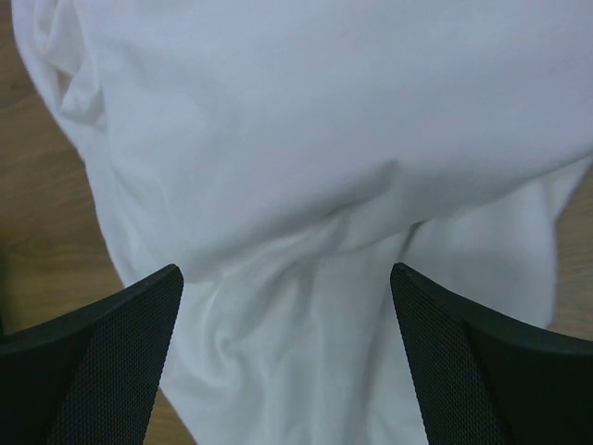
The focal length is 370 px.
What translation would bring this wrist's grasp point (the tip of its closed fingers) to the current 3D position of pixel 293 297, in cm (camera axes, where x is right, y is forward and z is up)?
(0.2, 7.8, -2.6)

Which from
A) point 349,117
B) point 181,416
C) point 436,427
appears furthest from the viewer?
point 181,416

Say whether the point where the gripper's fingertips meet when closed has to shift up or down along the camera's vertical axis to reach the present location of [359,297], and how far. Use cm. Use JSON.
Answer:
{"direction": "down", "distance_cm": 2.2}

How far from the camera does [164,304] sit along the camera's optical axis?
0.129 meters

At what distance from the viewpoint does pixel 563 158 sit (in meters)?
0.161

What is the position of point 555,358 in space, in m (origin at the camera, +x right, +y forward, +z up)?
(0.038, 0.054, -0.020)

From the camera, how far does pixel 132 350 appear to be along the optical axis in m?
0.105

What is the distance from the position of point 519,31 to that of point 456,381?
159mm

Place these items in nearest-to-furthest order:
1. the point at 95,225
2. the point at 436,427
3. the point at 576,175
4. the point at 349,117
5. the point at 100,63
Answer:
the point at 436,427, the point at 576,175, the point at 349,117, the point at 100,63, the point at 95,225

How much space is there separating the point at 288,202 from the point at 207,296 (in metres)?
0.100

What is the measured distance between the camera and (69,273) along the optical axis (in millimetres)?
324

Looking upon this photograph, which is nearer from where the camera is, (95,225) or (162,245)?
(162,245)

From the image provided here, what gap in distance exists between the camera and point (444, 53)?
6.97 inches

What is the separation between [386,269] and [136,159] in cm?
16.3

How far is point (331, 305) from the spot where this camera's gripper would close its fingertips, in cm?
7.8

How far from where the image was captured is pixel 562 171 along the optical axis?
0.162 metres

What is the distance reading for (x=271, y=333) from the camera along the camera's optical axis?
23.6 centimetres

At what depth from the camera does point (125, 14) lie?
8.88 inches

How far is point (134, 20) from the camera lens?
0.741 ft

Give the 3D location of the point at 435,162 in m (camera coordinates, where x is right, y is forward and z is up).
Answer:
(0.069, 0.184, 0.031)

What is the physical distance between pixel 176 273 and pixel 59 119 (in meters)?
0.226

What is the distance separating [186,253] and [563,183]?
0.209 meters

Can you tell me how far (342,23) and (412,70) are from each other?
0.157 feet

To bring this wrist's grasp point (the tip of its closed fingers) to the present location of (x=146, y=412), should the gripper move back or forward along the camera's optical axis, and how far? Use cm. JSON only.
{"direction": "back", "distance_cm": 3.5}

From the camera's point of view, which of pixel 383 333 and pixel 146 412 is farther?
pixel 383 333

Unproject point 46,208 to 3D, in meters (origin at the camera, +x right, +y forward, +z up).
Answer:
(-0.230, 0.328, 0.015)
